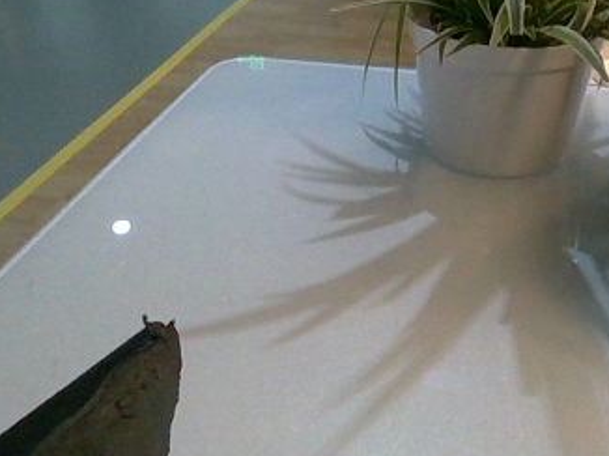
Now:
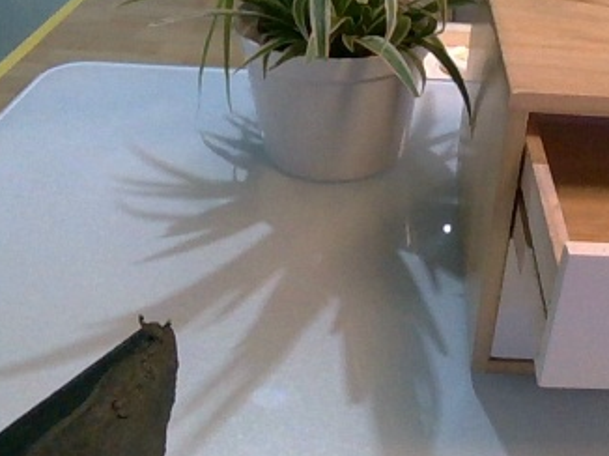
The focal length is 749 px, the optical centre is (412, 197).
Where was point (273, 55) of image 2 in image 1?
[450, 42]
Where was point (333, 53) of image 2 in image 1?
[511, 42]
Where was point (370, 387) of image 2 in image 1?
[545, 380]
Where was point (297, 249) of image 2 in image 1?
[462, 240]
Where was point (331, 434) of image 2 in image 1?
[506, 423]
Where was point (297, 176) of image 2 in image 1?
[459, 170]
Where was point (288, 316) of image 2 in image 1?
[456, 304]
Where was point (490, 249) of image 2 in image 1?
out of view
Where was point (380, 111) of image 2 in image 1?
[550, 105]
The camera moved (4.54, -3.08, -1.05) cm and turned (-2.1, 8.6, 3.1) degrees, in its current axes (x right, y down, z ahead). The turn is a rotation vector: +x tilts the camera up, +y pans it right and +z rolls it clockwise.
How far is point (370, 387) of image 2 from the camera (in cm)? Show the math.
In image 1: (545, 380)
Lens distortion: small
Corrected for the turn = (545, 380) rotated by (2.1, -8.6, -3.1) degrees = (439, 344)
Disparity in x = 439 - 370 = 69 px
Pixels from centre = 439 - 412 = 27 px
Depth = (focal length × move right - pixels from centre × move ahead) / disparity = (749 × 4.54 - 27 × (-1.05)) / 69 = (3400.46 - (-28.35)) / 69 = 3428.81 / 69 = 49.7 cm
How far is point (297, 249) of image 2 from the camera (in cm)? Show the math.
In image 1: (462, 240)
Lens distortion: small
Corrected for the turn = (462, 240) rotated by (2.1, -8.6, -3.1) degrees = (351, 213)
Disparity in x = 351 - 297 = 54 px
Pixels from centre = 351 - 412 = -61 px
Depth = (focal length × move right - pixels from centre × move ahead) / disparity = (749 × 4.54 - (-61) × (-1.05)) / 54 = (3400.46 - 64.05) / 54 = 3336.41 / 54 = 61.8 cm
